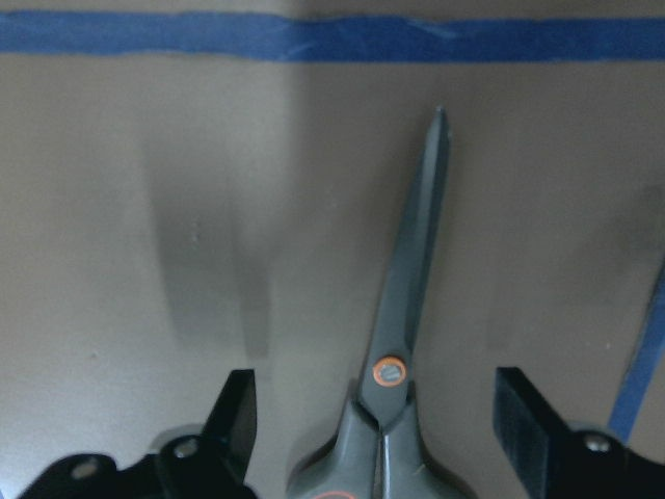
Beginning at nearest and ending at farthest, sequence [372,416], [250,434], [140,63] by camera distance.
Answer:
[140,63] → [250,434] → [372,416]

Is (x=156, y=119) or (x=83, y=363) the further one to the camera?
(x=83, y=363)

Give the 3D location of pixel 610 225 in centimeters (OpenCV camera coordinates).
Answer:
(8.4, -0.7, 14.8)

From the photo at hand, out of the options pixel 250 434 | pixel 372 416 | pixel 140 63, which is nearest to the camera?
pixel 140 63

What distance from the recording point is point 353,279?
152 mm

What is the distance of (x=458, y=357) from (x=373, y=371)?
1.21 inches

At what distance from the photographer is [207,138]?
5.23 inches

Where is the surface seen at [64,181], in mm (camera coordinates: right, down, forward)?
(-76, -19, 135)

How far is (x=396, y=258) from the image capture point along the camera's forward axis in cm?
14.5

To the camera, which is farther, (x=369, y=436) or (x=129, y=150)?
(x=369, y=436)

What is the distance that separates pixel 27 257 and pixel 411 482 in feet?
0.49

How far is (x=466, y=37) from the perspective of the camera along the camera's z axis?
0.410 ft

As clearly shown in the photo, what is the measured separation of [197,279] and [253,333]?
0.083 feet

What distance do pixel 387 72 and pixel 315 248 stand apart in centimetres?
5.5

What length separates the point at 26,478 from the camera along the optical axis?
18.3cm

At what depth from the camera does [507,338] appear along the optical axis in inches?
6.43

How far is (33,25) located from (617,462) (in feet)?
0.56

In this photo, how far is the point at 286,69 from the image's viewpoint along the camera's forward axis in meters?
0.13

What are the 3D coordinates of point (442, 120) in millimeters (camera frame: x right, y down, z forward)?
(28, -35, 129)

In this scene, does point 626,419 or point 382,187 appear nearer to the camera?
point 382,187

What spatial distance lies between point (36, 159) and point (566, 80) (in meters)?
0.15

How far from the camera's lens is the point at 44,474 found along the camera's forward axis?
9.8cm

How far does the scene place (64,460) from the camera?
0.10 m
